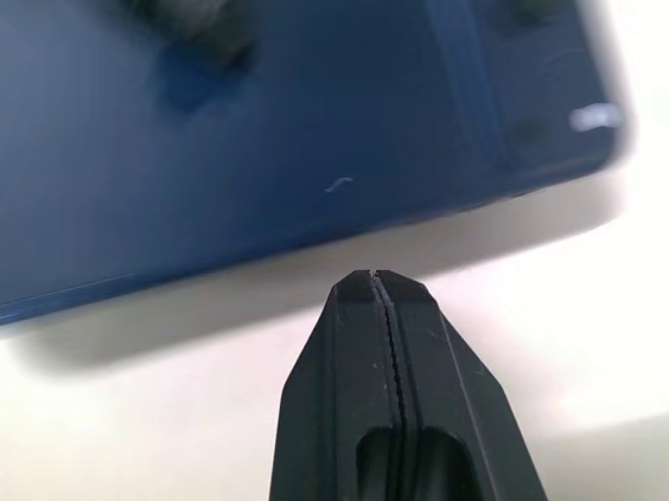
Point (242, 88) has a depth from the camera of 113 mm.
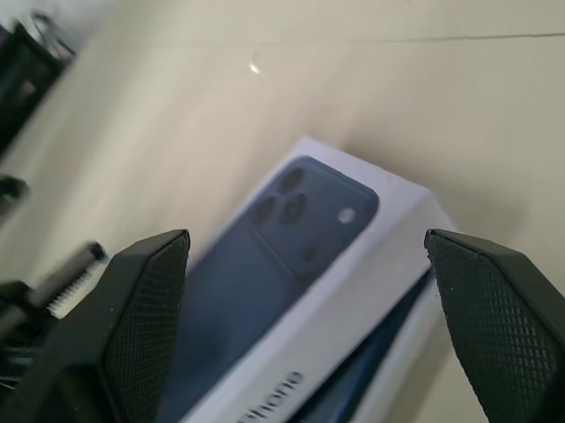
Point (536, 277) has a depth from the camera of 72 mm.
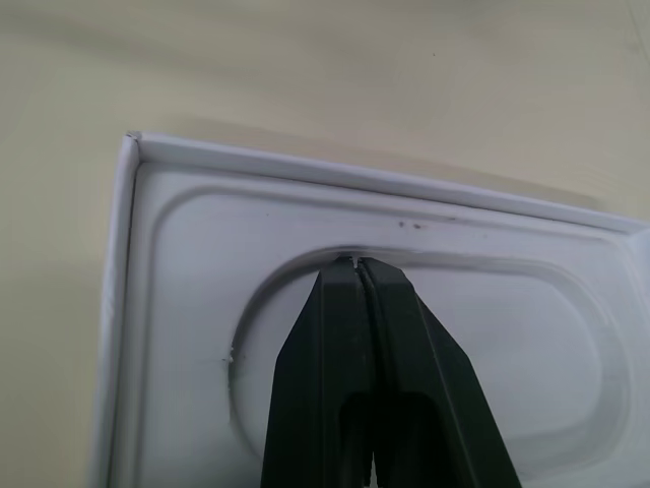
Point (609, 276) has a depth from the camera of 131 mm.
